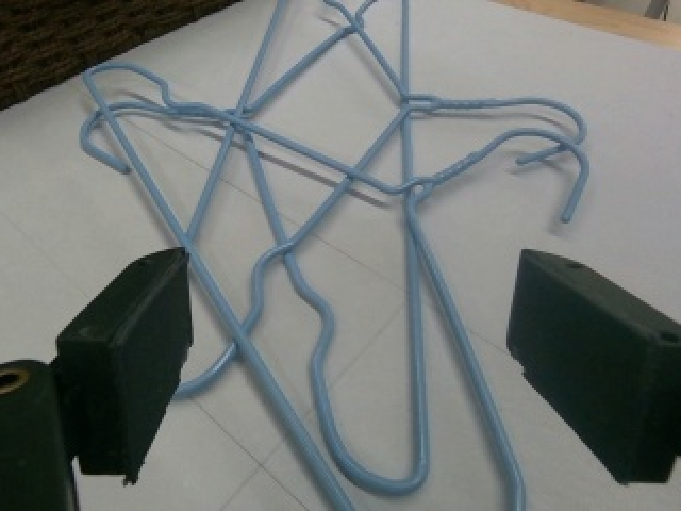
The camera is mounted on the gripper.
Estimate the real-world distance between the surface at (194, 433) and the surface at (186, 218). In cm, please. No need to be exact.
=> 11
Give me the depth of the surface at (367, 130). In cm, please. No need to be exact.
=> 28
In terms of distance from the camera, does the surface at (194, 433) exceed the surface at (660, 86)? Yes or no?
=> no
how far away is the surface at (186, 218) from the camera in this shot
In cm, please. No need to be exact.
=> 23
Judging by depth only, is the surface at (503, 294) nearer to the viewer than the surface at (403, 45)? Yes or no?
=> yes
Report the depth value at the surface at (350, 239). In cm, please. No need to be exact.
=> 22
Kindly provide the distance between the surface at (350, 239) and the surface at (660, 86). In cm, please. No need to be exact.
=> 24
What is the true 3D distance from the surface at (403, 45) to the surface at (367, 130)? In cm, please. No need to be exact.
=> 11
